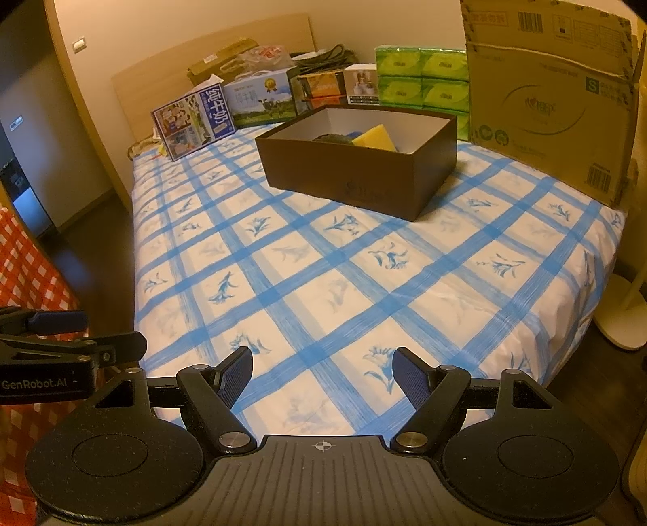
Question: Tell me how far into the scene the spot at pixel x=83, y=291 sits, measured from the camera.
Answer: 1533 mm

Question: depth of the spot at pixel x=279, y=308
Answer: 388 mm

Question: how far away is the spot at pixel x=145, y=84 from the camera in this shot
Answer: 1249 mm

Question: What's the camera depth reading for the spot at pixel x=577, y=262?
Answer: 330 mm

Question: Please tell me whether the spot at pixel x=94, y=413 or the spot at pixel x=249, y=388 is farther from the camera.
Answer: the spot at pixel x=249, y=388

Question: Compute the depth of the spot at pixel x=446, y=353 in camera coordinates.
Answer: 297 mm

